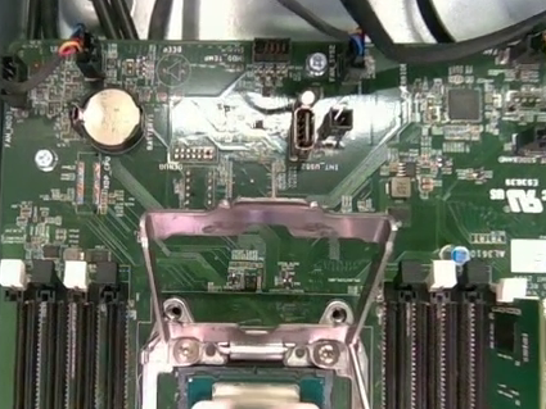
**Question:** Give me the range from the camera to the motherboard located at (431, 151). In centimeters, please.
**Answer:** about 18.5 cm

**Question:** What's the z-distance of the open socket located at (251, 349) from the camera (centimeters)?
**Answer:** about 16.5 cm

**Question:** The spot at pixel (93, 17): more than 50 cm from the lens or not? Answer yes or no.
**Answer:** no

**Question:** Estimate the distance that separates the spot at pixel (265, 350) and the open socket located at (251, 349). In centimeters, please.
**Answer:** about 0.5 cm

**Question:** Give me the range from the camera to the spot at pixel (273, 36). In centimeters, please.
**Answer:** about 20.1 cm

